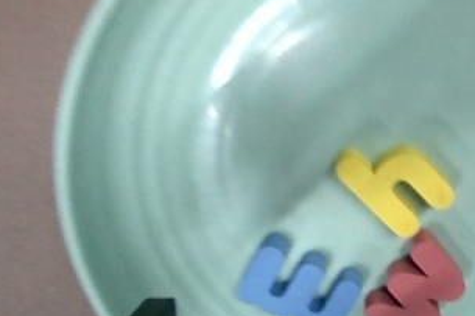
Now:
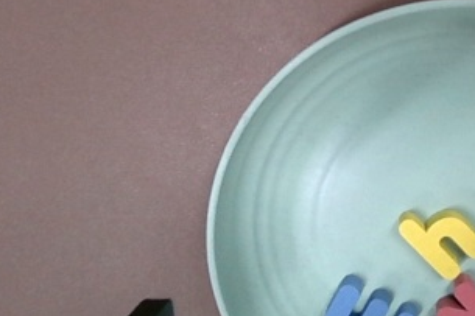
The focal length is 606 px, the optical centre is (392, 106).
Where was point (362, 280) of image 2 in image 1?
[288, 240]
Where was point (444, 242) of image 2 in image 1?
[399, 187]
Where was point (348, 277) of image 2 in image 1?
[269, 236]
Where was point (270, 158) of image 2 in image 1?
[153, 72]
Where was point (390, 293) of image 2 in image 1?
[326, 256]
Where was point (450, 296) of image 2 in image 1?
[407, 259]
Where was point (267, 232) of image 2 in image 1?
[154, 177]
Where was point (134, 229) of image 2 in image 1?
out of view
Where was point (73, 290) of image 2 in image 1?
out of view
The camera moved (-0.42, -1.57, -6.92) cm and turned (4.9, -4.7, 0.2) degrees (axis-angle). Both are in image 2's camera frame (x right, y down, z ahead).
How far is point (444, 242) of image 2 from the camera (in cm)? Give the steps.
Match in image 1: (399, 187)
Lens distortion: small
Corrected for the turn = (399, 187) rotated by (-4.9, 4.7, -0.2) degrees = (450, 241)
Disparity in x = 450 - 444 = 6 px, too small to triangulate
Estimated depth ≈ 25.5 cm
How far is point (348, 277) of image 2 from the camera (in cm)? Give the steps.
Match in image 1: (269, 236)
Lens distortion: small
Corrected for the turn = (269, 236) rotated by (-4.9, 4.7, -0.2) degrees = (318, 290)
Disparity in x = 318 - 348 = -30 px
Pixels from centre = 318 - 392 = -74 px
Depth = (focal length * move right - pixels from centre * move ahead) / disparity = (606 * (-0.42) - (-74) * (-6.92)) / (-30) = (-254.52 - 512.08) / (-30) = -766.6 / (-30) = 25.6 cm
